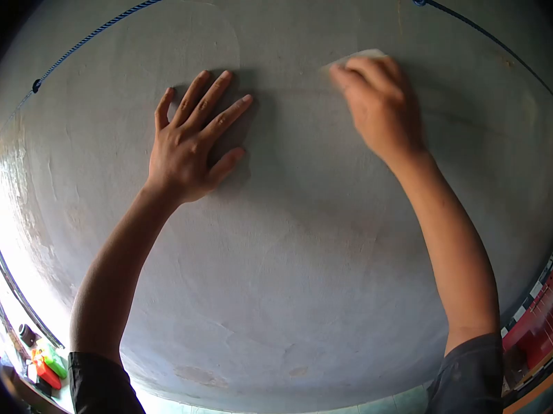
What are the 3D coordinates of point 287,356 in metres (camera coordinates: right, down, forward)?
(0.026, 0.426, 0.495)

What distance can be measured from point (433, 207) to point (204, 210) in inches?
12.05

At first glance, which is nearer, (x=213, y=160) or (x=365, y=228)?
(x=213, y=160)

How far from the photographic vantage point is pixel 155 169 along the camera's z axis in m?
0.242

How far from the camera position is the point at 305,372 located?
55.4 centimetres

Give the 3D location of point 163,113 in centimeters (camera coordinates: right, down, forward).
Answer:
(-14.7, -12.1, 22.8)

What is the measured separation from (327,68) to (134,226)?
0.310 m

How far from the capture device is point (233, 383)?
2.030 feet

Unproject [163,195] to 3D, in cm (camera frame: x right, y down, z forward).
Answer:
(-14.2, -1.6, 24.1)

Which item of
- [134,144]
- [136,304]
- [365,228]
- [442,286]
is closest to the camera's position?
[442,286]

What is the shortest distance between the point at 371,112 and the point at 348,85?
0.137 feet

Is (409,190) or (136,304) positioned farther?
(136,304)

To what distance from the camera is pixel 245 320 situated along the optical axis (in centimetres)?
41.5

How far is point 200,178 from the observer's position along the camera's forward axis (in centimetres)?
25.3

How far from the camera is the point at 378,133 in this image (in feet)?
0.669

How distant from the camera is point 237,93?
23.4 centimetres

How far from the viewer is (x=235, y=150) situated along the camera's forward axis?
0.260 metres

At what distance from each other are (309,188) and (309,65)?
16.9 centimetres

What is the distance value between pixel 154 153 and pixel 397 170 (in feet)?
1.004

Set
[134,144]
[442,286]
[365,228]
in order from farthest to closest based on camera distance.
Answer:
[365,228] > [134,144] > [442,286]

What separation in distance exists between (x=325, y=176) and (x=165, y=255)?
30.3 cm

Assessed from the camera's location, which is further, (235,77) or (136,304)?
(136,304)

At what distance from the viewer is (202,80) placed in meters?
0.218
